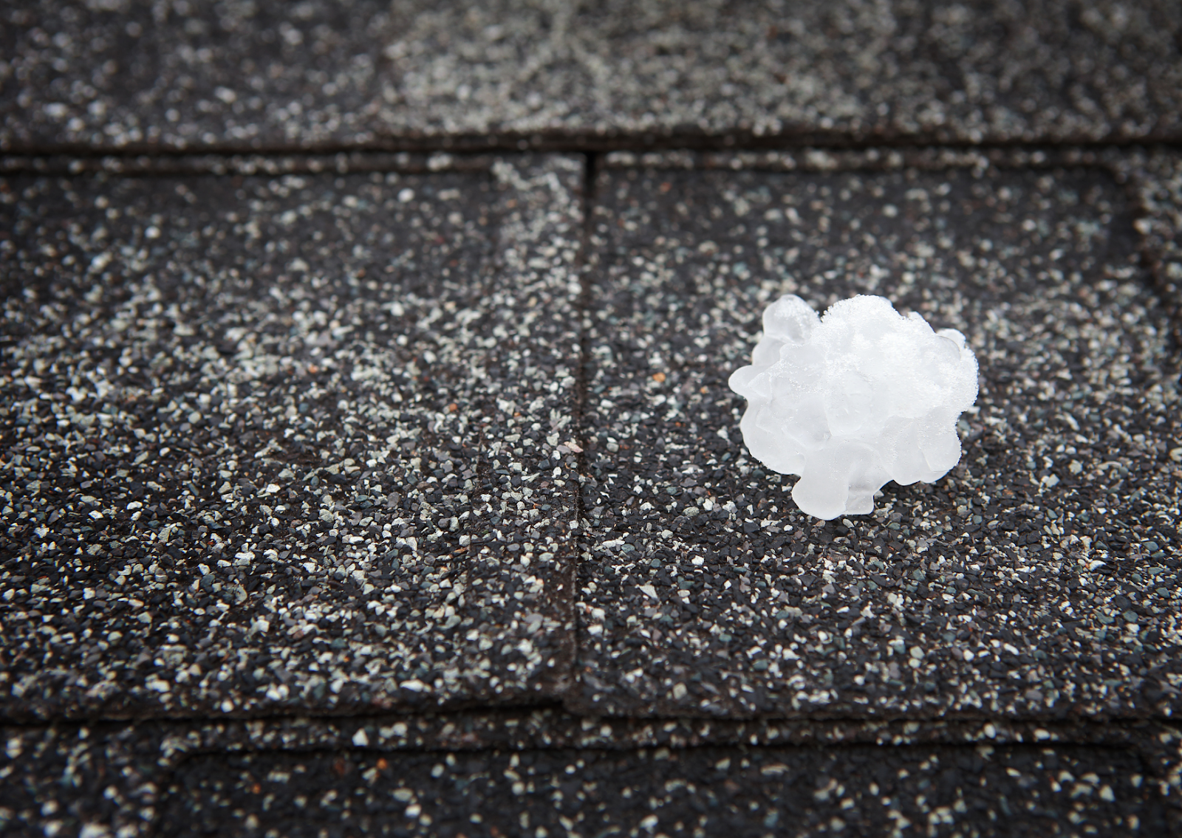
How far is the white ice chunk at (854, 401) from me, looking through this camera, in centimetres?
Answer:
Maybe 21.0 centimetres.
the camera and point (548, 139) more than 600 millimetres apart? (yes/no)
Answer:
no
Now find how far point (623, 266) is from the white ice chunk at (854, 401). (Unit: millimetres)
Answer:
About 73 millimetres.
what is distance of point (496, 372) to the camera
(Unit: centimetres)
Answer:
Looks like 24.0 centimetres.
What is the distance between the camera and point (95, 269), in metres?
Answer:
About 0.258 metres from the camera.
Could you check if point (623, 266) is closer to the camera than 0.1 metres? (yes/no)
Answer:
no
